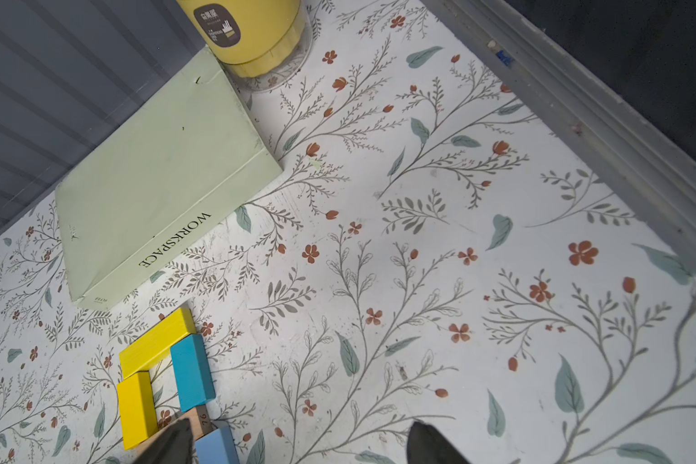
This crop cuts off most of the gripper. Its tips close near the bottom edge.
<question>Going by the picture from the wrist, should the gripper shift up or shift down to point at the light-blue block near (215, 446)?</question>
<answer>Down.</answer>
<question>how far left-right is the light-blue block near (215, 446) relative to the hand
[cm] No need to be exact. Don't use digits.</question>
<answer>Eight centimetres left.</answer>
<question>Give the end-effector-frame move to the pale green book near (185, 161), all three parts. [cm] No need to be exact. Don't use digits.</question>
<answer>Thirteen centimetres left, four centimetres up and twenty-eight centimetres forward.</answer>
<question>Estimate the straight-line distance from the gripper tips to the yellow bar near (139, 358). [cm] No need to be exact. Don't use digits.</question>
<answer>Twenty-eight centimetres.</answer>
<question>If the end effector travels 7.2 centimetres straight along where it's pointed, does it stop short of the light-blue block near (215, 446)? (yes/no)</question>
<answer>Yes.</answer>
